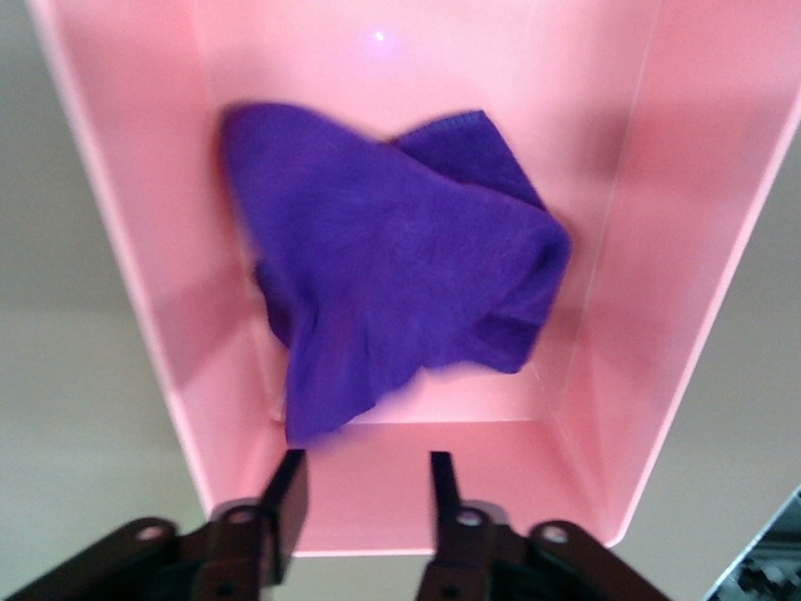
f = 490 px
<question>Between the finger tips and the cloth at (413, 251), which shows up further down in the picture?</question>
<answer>the finger tips</answer>
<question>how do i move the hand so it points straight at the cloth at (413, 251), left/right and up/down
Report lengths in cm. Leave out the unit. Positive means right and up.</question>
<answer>1.8, 7.5</answer>
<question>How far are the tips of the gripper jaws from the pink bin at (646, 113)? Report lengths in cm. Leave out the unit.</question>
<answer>22.9</answer>
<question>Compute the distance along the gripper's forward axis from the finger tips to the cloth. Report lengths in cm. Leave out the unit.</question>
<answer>12.1</answer>
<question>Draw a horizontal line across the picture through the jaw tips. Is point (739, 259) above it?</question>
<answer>yes</answer>
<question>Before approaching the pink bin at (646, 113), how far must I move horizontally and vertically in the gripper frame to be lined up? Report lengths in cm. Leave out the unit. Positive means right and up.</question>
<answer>14.0, 14.8</answer>
